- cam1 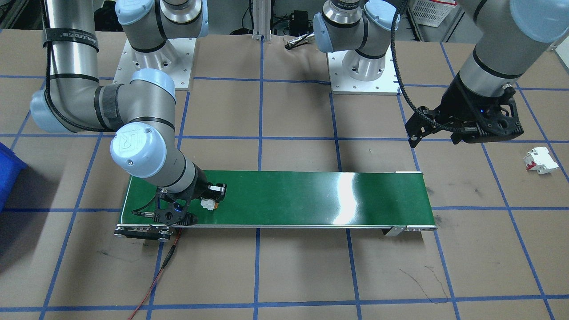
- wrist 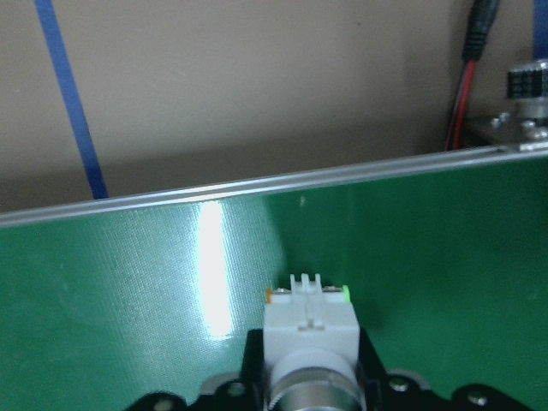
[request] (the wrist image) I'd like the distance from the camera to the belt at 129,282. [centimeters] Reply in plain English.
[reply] The belt at 129,282 is at a depth of 17.9 cm.
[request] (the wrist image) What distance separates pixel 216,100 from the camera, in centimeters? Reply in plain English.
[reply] The camera is separated from pixel 216,100 by 21.3 cm.
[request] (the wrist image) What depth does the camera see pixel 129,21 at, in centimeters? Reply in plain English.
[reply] Pixel 129,21 sits 20.7 cm from the camera.
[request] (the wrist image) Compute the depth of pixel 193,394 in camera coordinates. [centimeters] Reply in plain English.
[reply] The distance from the camera to pixel 193,394 is 19.5 cm.
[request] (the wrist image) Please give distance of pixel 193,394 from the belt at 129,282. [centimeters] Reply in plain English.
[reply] The distance from pixel 193,394 to the belt at 129,282 is 6.6 cm.
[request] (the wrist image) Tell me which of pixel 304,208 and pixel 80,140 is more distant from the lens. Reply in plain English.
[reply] Of the pair pixel 304,208 and pixel 80,140, the one farther out is pixel 80,140.
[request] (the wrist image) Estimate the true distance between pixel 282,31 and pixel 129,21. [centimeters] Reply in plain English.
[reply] The distance from pixel 282,31 to pixel 129,21 is 8.0 cm.
